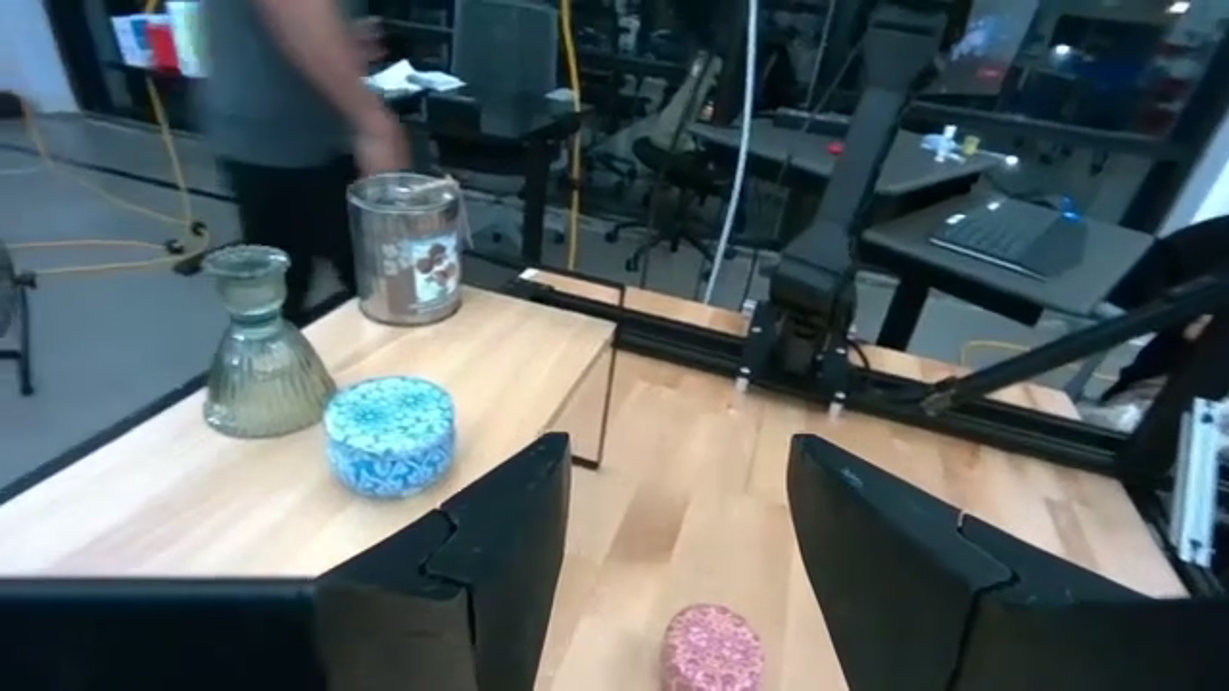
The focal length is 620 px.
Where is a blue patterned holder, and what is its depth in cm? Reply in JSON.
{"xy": [390, 415], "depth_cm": 30.6}
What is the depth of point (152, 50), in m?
2.097
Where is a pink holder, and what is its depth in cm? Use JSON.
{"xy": [711, 651], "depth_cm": 37.9}
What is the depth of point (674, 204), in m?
3.343
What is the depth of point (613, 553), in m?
0.484
